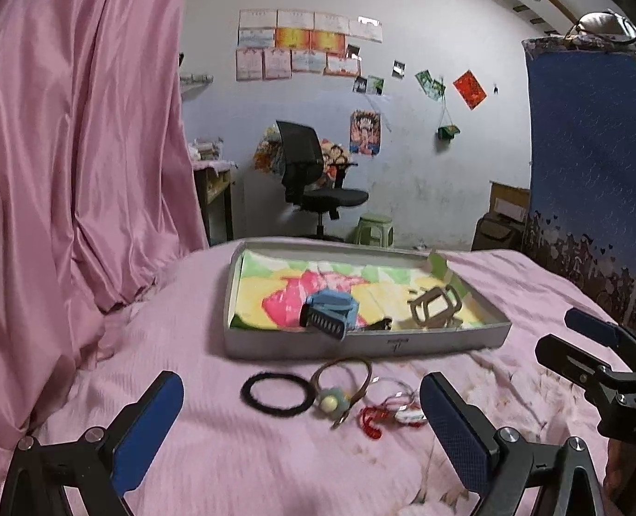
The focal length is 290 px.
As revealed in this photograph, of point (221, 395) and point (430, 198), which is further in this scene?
point (430, 198)

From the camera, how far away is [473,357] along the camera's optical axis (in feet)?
0.904

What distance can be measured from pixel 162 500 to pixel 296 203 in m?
1.711

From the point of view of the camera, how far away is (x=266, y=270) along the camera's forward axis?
42.2cm

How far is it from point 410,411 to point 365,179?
2.153m

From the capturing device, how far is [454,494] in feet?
0.360

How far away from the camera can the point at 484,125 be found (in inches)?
86.84

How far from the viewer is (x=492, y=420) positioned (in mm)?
187

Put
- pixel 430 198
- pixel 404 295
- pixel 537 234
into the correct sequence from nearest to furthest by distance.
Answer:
pixel 404 295 < pixel 537 234 < pixel 430 198

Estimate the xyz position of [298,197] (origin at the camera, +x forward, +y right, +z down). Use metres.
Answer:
(1.720, -0.117, -0.371)

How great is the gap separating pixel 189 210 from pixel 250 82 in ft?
4.753

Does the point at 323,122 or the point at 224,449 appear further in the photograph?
the point at 323,122

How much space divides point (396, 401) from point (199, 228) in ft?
2.842

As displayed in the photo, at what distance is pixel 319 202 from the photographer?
5.521 ft

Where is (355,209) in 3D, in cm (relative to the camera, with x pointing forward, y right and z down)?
(221.5, 29.3, -38.7)

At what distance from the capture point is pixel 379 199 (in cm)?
226.1

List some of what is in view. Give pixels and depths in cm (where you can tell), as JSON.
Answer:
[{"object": "bed", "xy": [259, 489], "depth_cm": 11.5}, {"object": "black hair tie", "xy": [274, 394]}, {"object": "tray", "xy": [366, 342], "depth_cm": 25.2}, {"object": "pale flower charm", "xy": [331, 402], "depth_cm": 18.1}, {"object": "blue watch", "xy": [330, 315], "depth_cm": 21.7}]

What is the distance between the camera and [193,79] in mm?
1613
